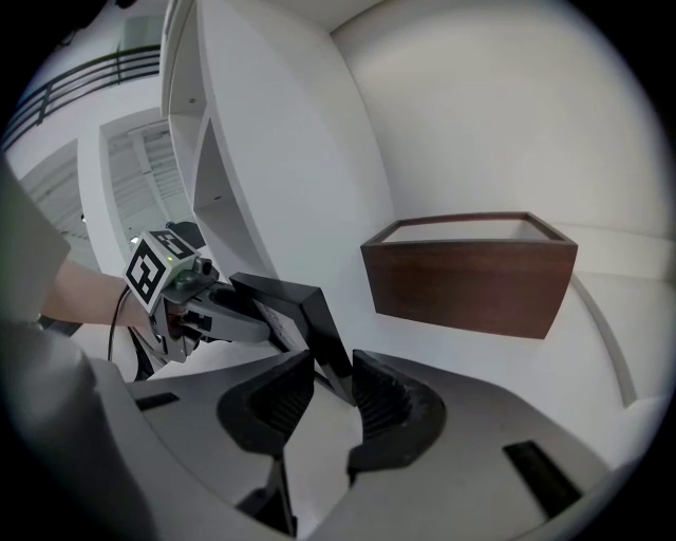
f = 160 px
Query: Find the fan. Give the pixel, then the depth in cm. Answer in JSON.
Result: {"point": null, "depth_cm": null}
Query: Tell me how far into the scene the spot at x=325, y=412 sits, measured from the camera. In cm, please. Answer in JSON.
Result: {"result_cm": 11.3}
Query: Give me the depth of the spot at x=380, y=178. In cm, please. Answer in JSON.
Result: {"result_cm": 21.3}
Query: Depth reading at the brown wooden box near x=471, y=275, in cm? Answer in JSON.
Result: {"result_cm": 11.1}
